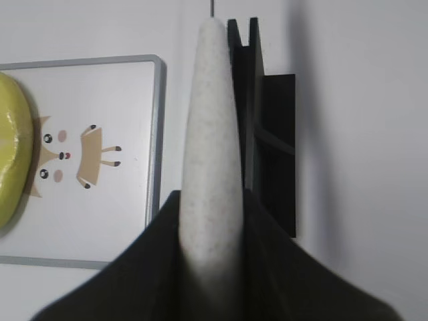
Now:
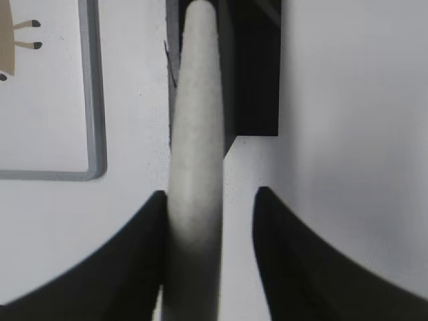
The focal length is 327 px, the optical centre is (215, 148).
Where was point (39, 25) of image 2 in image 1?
[120, 149]
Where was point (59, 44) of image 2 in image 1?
[132, 163]
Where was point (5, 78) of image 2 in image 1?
[88, 186]
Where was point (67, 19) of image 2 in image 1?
[140, 146]
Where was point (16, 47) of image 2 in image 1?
[101, 164]
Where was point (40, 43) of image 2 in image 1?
[119, 162]
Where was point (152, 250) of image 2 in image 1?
on the gripper
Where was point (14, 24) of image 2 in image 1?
[102, 148]
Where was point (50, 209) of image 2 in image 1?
hidden
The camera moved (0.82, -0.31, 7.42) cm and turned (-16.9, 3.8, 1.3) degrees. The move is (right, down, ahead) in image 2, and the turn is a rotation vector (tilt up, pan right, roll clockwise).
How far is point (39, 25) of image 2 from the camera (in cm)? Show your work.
Same point in image 1: (120, 149)
Lens distortion: small
Without the rotation = (120, 149) rotated by (16.9, -3.8, -1.3) degrees = (90, 51)
Shift in x = 90 - 39 = 51 px
Pixels from centre = 90 - 215 = -125 px
Depth = (focal length * move right - pixels from centre * move ahead) / shift = (327 * 0.82 - (-125) * 7.42) / 51 = (268.14 - (-927.5)) / 51 = 1195.64 / 51 = 23.4 cm
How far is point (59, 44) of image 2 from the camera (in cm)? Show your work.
Same point in image 1: (132, 163)
Lens distortion: small
Without the rotation = (132, 163) rotated by (16.9, -3.8, -1.3) degrees = (105, 66)
Shift in x = 105 - 59 = 46 px
Pixels from centre = 105 - 215 = -110 px
Depth = (focal length * move right - pixels from centre * move ahead) / shift = (327 * 0.82 - (-110) * 7.42) / 46 = (268.14 - (-816.2)) / 46 = 1084.34 / 46 = 23.6 cm
